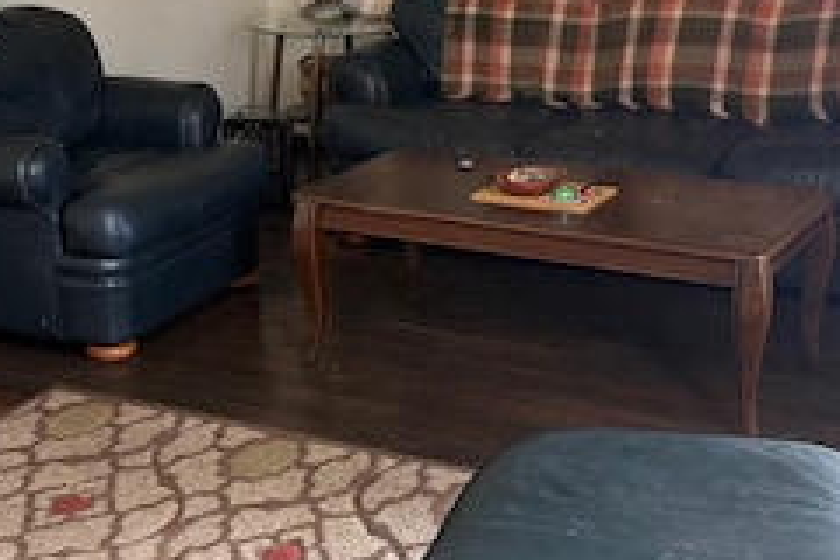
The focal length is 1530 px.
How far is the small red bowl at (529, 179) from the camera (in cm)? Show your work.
Opposite edges: (493, 181), (562, 181)
True span ≈ 17.0 cm
Apparent span = 562 - 493 = 69 px
Depth = focal length * true span / apparent span = 1530 * 17.0 / 69 = 377.0 cm
